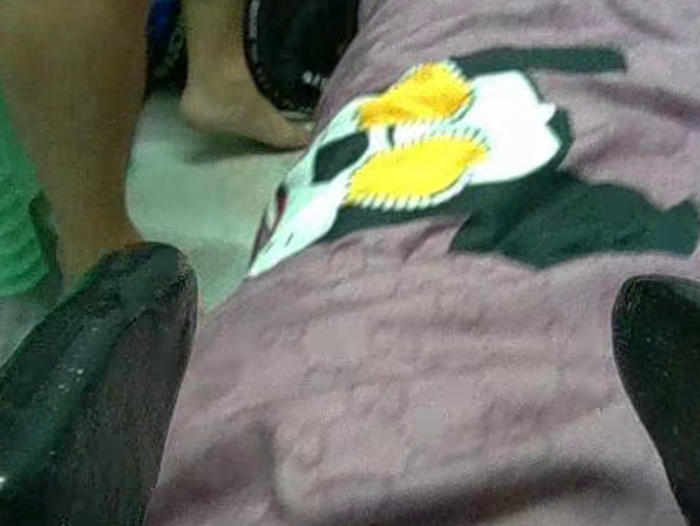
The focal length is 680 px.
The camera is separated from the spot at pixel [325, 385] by 178 millimetres.
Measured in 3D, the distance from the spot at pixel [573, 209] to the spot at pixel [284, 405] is 154 millimetres.
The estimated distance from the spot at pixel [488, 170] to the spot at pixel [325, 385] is 142 millimetres.
